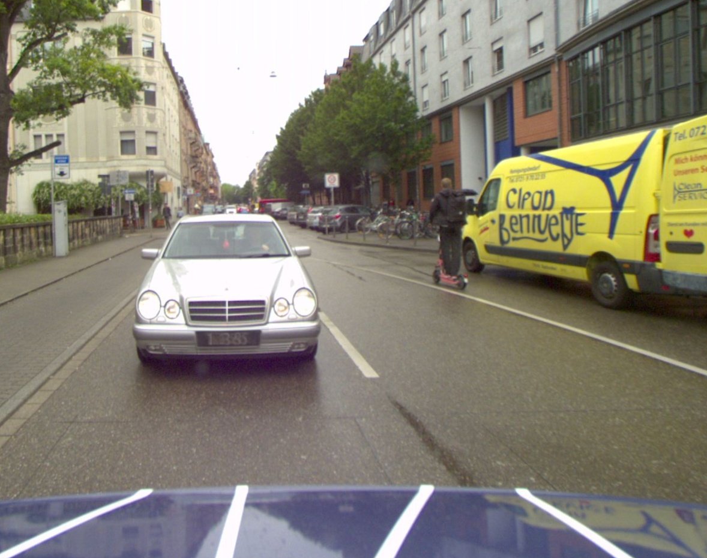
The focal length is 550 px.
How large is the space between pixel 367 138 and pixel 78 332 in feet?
106

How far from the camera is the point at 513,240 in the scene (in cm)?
1095

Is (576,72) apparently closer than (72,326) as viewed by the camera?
No

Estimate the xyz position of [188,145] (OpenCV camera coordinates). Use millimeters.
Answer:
(-22117, -17653, 68524)

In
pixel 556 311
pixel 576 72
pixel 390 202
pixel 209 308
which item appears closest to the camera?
pixel 209 308

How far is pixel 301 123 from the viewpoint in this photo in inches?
2255

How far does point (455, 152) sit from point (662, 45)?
18.1 m

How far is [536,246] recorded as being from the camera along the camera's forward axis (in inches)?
403

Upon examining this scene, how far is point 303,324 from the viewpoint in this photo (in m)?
5.12

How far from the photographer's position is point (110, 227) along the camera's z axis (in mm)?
23711

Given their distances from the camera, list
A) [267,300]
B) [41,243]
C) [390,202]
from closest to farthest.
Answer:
[267,300]
[41,243]
[390,202]

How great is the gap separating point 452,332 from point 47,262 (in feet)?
41.3

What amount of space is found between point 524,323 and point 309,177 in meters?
54.5

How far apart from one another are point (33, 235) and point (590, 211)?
44.8 ft

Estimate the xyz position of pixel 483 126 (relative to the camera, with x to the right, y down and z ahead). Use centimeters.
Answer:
(769, -957, 3539)

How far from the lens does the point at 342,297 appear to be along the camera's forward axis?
10110 mm

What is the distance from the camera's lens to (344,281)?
1202cm

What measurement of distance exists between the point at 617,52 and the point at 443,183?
1888 cm

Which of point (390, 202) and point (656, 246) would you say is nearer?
point (656, 246)

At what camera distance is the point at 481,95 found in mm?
31783

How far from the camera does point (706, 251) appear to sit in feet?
22.8

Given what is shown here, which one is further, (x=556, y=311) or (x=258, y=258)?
(x=556, y=311)

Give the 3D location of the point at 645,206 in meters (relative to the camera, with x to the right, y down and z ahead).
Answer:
(3.59, -0.99, 7.81)
